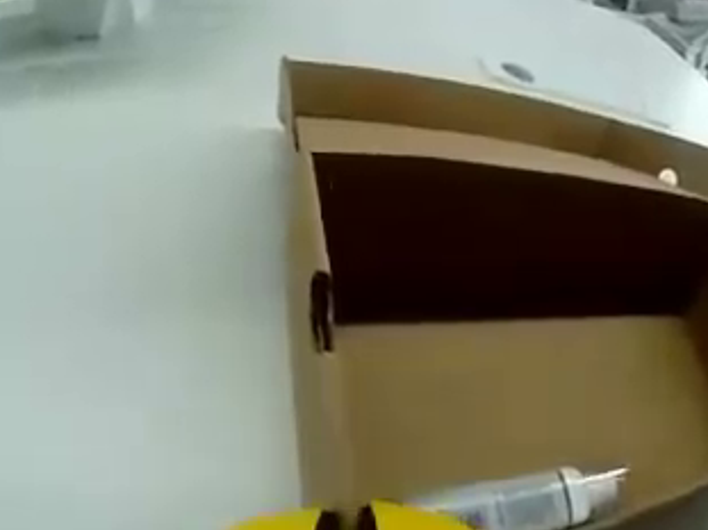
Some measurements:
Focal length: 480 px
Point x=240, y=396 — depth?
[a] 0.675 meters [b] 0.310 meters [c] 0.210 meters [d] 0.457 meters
[c]
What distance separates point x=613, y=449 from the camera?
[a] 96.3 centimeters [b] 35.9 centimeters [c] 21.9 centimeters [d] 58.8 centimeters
[c]
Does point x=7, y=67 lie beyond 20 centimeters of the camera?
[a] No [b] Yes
[b]
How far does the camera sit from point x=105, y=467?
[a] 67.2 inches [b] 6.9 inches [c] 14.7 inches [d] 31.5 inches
[b]
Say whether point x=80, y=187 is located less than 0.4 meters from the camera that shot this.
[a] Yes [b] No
[a]
